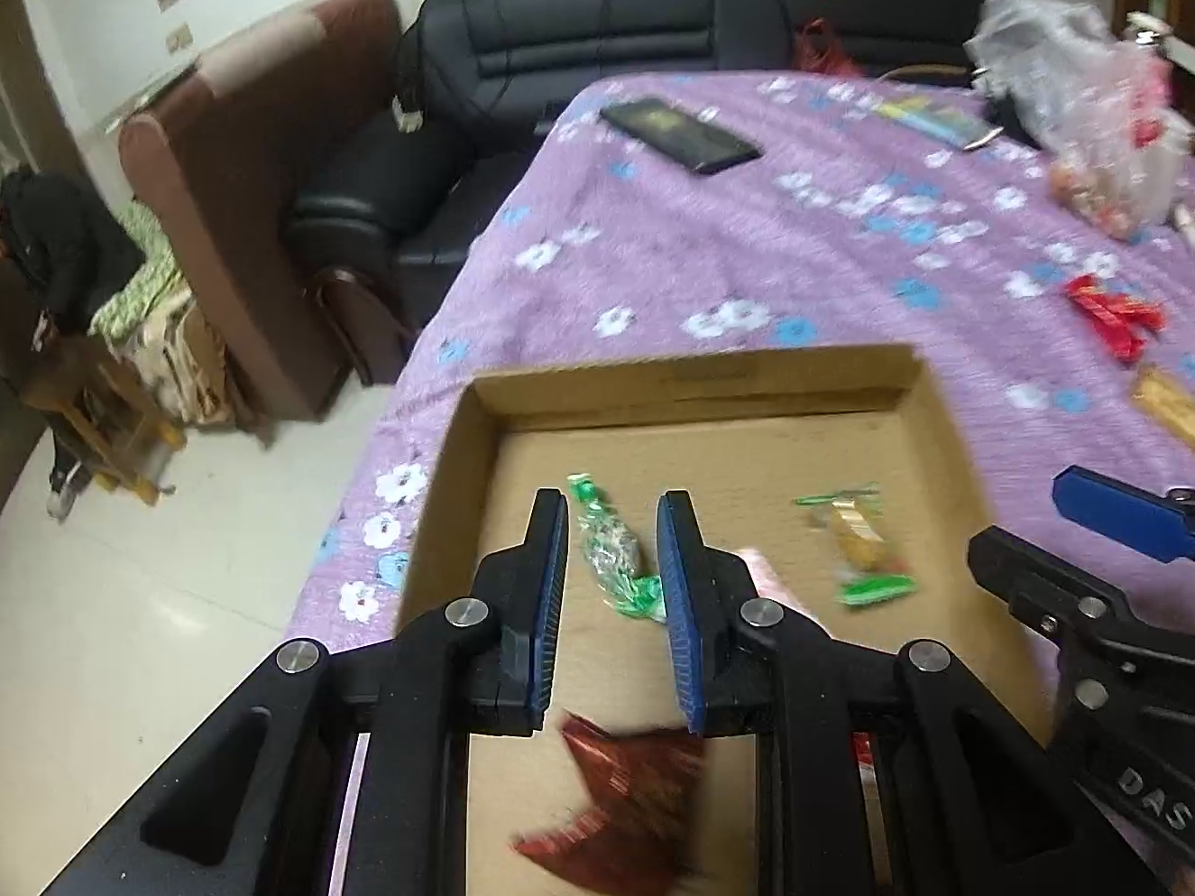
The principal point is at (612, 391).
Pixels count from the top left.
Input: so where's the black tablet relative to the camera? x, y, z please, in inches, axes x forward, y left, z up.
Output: (17.7, -2.4, 8.2)
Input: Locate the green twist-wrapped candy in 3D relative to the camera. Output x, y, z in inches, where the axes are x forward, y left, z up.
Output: (7.7, 0.0, -2.6)
